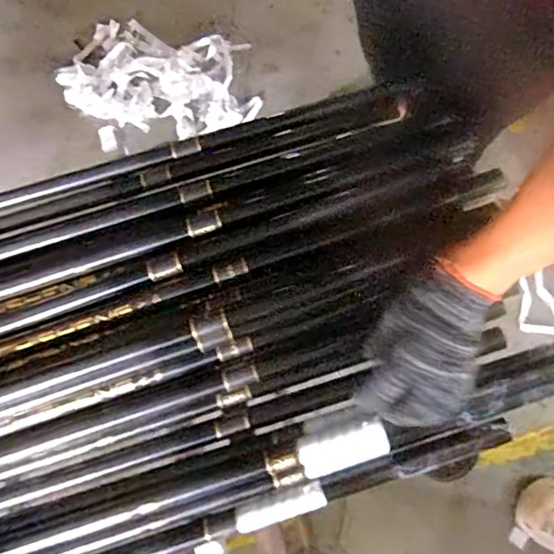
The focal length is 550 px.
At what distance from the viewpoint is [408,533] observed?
111.6cm

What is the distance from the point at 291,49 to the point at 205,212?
2.795 feet

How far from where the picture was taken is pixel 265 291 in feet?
1.855

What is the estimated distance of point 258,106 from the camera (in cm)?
127.3

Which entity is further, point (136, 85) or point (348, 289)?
point (136, 85)

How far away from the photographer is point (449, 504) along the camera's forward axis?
44.04 inches

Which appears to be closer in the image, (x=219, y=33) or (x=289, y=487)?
(x=289, y=487)

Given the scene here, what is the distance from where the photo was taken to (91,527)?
22.52 inches

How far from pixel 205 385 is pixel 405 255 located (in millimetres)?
241

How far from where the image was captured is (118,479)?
58.2 centimetres

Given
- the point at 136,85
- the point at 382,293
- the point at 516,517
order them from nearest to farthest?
the point at 382,293 → the point at 516,517 → the point at 136,85

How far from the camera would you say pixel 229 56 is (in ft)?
4.231

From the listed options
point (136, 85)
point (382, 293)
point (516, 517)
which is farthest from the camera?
point (136, 85)

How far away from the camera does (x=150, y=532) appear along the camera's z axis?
0.571 metres

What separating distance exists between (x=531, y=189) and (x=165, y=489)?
43.9cm

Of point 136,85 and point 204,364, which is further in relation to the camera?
point 136,85

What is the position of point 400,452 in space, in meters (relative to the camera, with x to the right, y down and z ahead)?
(0.122, 0.170, 0.562)

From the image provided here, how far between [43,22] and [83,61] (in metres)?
0.189

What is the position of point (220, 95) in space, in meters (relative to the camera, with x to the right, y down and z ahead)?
(-0.133, -0.435, 1.273)

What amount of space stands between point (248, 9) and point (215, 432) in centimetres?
109.1

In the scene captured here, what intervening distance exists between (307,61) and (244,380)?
937 mm

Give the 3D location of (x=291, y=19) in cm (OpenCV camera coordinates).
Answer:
(3.6, -63.3, 128.6)

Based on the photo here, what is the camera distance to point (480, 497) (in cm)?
110.8
